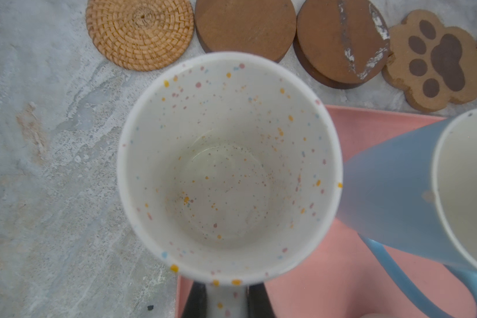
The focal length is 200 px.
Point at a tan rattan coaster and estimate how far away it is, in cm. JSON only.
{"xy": [139, 25], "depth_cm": 19.8}
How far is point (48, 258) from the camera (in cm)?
17.0
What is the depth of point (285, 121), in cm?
8.6
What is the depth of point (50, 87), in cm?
18.7
